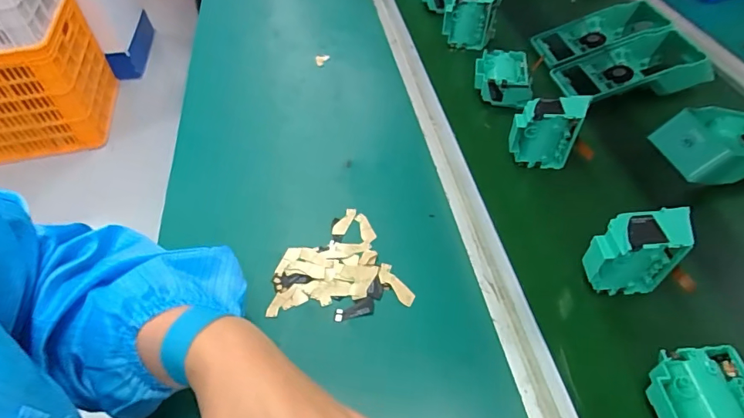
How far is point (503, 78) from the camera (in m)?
0.57
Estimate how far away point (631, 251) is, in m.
0.37
